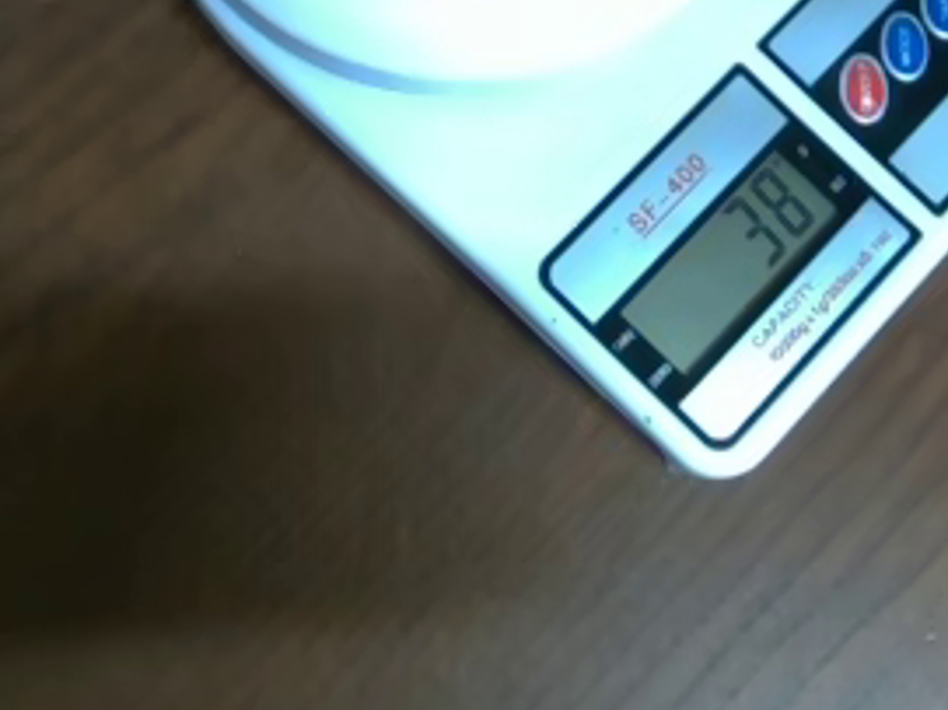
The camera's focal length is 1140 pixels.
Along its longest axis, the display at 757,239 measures 0.051 m.
